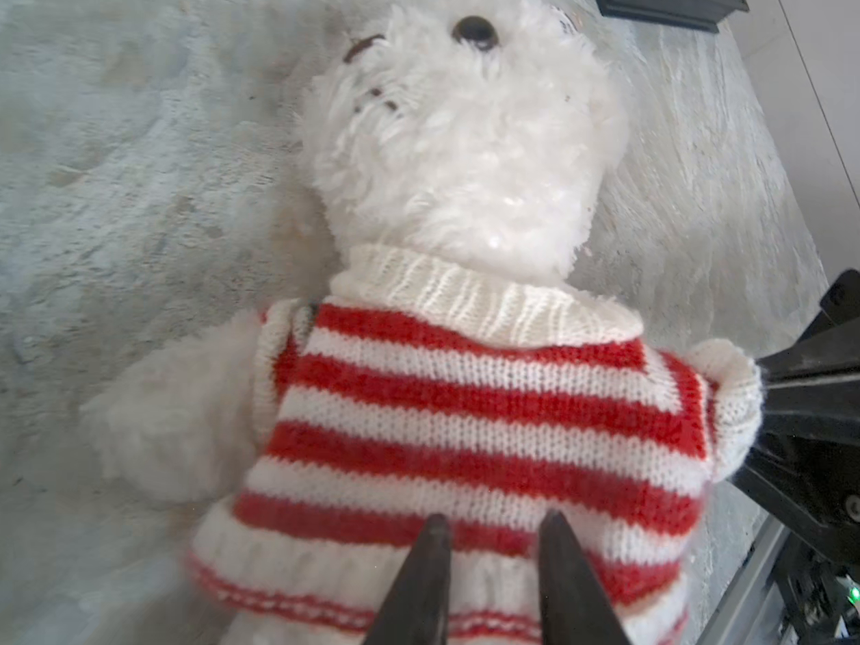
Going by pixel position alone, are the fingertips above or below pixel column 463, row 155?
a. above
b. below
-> b. below
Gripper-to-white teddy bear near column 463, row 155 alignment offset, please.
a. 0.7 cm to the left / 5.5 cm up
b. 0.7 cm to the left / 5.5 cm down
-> a. 0.7 cm to the left / 5.5 cm up
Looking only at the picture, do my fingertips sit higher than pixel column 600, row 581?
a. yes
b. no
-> a. yes
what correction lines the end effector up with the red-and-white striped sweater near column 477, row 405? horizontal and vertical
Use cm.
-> 0.3 cm to the left / 0.8 cm up
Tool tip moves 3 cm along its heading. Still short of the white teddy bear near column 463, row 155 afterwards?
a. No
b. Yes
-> b. Yes
